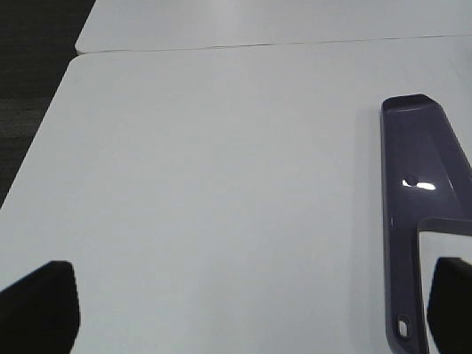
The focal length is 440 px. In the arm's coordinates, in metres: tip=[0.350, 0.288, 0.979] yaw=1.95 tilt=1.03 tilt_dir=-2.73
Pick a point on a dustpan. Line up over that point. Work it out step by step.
Dustpan: pixel (425, 171)
Going straight down, the gripper lands: below the picture
Gap right in the picture ~ 0.179 m
Gap up in the picture ~ 0.246 m
Picture right, in the arm's axes = (cos(yaw), sin(yaw)) = (cos(1.95), sin(1.95)) = (-0.370, 0.929)
Picture up, in the arm's axes = (-sin(yaw), cos(yaw)) = (-0.929, -0.370)
Move = gap right * picture right + gap up * picture up = 0.179 * (-0.370, 0.929) + 0.246 * (-0.929, -0.370) = (-0.295, 0.075) m
New position = tip + move = (0.350, 0.288) + (-0.295, 0.075) = (0.055, 0.363) m
Length of the move = sqrt((-0.295)**2 + 0.075**2) = 0.304 m
Lined up to begin with (within 0.02 m)? 0.304 >= 0.02, so no
